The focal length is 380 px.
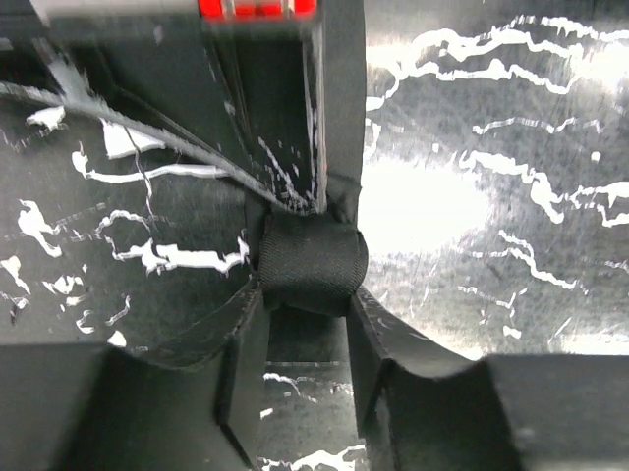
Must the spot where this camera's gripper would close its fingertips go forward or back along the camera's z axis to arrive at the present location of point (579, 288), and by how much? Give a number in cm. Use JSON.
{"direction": "forward", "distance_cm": 2.1}

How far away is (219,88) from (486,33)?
0.126 meters

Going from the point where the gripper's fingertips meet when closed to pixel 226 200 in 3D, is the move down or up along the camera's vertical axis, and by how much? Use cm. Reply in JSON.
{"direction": "up", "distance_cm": 3.5}

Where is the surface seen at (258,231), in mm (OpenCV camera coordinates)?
(-23, -3, 154)

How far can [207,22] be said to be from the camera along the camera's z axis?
0.215 feet

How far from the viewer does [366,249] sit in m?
0.142

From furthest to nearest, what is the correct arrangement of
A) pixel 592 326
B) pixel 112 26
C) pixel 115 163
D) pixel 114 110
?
pixel 592 326 → pixel 115 163 → pixel 114 110 → pixel 112 26

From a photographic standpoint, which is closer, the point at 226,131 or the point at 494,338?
the point at 226,131

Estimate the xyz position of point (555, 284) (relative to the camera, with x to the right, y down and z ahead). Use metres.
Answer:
(0.107, 0.020, 0.169)

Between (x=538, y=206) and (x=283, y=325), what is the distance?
12.2 centimetres

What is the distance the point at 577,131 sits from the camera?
16.8 cm

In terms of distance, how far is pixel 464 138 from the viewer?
6.41 inches

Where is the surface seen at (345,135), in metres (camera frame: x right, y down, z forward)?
(0.012, -0.042, 0.154)

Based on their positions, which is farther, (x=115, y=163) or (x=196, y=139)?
(x=115, y=163)

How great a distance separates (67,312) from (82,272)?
17 mm

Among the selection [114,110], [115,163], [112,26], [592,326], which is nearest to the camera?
[112,26]

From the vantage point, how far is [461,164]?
0.163 metres

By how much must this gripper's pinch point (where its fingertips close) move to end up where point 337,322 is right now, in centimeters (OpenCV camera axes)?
(1.1, 1.5, 1.1)

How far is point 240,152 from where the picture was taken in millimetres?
120

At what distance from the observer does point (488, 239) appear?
165 mm

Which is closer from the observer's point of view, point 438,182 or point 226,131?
point 226,131

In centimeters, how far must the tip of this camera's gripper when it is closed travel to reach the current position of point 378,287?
3.1

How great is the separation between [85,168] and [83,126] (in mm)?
16

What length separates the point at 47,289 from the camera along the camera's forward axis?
0.486ft

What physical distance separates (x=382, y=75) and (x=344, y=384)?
0.130 metres

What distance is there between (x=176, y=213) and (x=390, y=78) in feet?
0.341

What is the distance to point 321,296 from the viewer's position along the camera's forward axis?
135 mm
